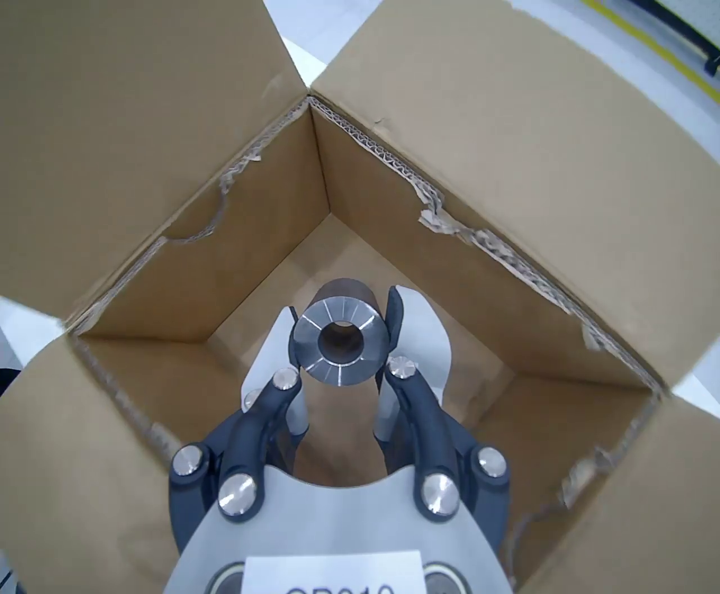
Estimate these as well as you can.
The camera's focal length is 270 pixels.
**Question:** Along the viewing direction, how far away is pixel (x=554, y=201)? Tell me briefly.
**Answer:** 6.0 inches.

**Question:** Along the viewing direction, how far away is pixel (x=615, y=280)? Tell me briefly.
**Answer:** 5.8 inches.

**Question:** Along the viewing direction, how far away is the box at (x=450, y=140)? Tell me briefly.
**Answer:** 6.5 inches.

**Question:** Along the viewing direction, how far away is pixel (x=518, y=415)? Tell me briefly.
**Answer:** 9.6 inches.

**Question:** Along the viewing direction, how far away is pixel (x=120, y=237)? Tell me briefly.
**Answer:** 6.5 inches.

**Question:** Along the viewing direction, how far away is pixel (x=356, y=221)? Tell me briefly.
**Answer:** 11.7 inches.

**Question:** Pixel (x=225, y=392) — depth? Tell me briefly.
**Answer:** The depth is 10.2 inches.

